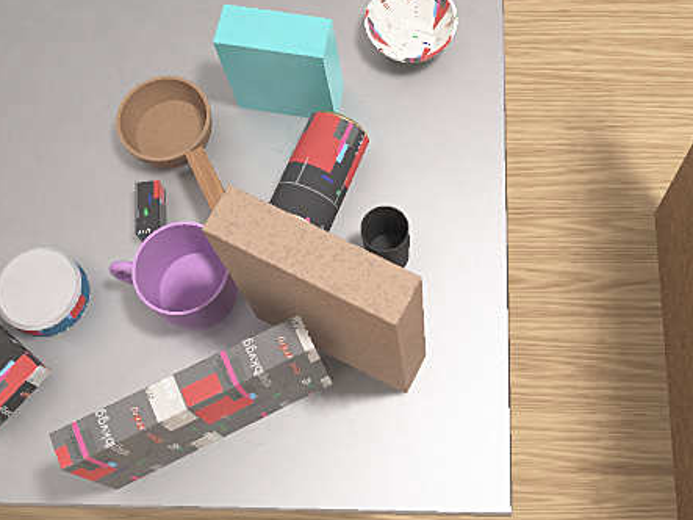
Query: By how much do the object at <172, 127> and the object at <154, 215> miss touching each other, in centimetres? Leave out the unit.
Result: 1.7
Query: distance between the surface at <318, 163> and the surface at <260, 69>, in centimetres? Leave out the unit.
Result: 11.0
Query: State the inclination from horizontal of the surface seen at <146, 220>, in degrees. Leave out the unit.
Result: 0
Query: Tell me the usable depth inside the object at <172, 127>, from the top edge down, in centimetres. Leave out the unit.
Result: 3.5
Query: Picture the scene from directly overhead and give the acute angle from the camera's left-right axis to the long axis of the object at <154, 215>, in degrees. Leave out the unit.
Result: 85
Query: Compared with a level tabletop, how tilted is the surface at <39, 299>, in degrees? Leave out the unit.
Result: 0
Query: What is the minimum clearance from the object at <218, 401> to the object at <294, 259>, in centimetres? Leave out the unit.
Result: 0.5
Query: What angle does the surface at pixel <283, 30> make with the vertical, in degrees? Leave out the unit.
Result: 90
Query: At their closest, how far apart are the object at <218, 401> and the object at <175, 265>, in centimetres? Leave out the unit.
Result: 6.8
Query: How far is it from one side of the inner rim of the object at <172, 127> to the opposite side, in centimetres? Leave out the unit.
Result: 9.0
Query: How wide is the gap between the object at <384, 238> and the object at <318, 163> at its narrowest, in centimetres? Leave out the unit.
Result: 3.7
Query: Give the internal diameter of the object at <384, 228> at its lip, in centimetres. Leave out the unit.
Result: 4.4
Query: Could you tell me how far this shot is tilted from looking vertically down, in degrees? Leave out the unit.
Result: 19
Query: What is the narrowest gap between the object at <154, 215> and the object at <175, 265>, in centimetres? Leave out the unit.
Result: 2.1
